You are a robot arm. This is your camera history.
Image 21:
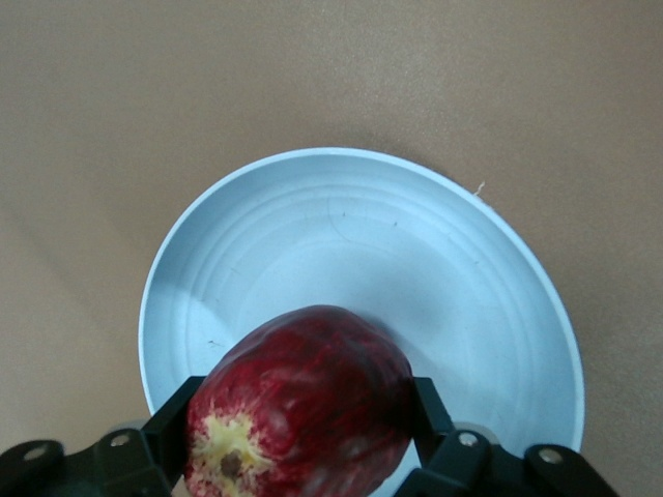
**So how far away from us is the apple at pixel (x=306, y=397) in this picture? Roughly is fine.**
12cm

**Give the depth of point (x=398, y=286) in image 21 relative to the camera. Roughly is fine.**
18cm

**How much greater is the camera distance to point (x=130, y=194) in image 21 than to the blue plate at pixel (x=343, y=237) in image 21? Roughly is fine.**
4cm

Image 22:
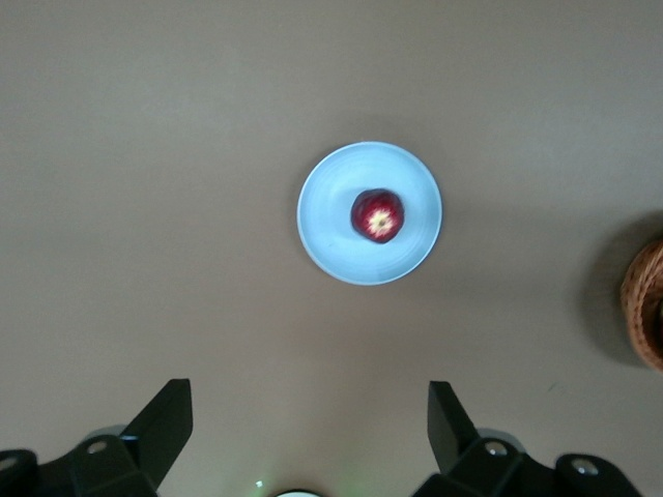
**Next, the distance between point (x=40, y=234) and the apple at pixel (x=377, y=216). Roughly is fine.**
51cm

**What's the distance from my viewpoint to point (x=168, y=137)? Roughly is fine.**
56cm

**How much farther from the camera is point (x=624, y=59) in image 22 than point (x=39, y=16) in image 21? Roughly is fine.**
30cm

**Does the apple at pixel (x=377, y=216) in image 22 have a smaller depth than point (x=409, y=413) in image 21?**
nope

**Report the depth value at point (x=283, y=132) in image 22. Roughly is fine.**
56cm

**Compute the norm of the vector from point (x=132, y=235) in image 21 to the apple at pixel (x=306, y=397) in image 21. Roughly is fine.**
17cm

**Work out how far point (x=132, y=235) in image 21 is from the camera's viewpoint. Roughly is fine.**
23cm

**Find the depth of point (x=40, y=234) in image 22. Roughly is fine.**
60cm

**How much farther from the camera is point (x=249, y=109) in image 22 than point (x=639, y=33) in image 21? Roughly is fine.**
41cm

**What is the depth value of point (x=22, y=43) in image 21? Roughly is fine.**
24cm

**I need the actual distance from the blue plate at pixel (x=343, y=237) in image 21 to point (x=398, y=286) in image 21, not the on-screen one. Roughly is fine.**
3cm

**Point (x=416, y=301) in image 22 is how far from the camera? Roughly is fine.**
61cm

